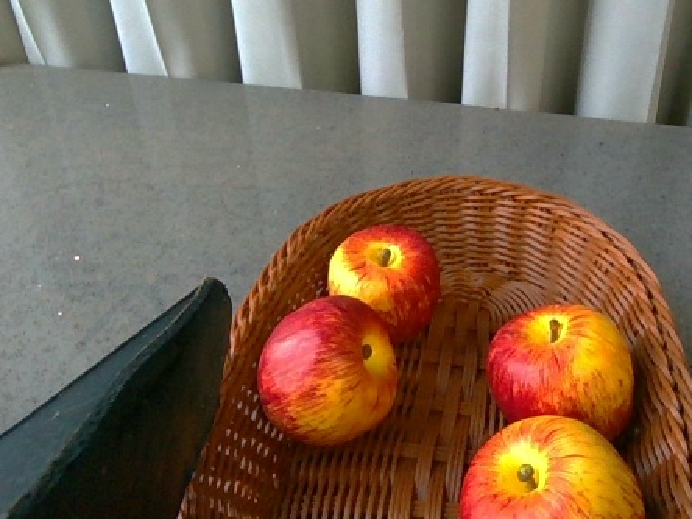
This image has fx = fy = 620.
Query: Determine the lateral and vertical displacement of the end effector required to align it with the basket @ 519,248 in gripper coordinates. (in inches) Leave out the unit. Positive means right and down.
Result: [2, 8]
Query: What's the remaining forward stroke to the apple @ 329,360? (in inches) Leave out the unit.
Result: 5
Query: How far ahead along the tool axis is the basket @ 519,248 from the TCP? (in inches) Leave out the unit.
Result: 11
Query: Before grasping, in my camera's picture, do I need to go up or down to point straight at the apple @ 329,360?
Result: down
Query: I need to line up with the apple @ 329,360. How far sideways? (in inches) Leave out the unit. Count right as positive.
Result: -2
